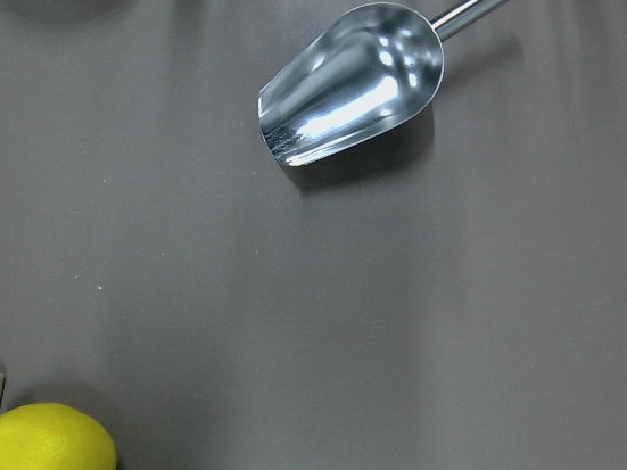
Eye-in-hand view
[INFO] distance from camera to the spot at pixel (366, 246): 40.6 cm
[INFO] the spot at pixel (550, 278) camera distance: 40.2 cm
[INFO] Distance (the spot at pixel (304, 273), the spot at pixel (550, 278)): 18.9 cm
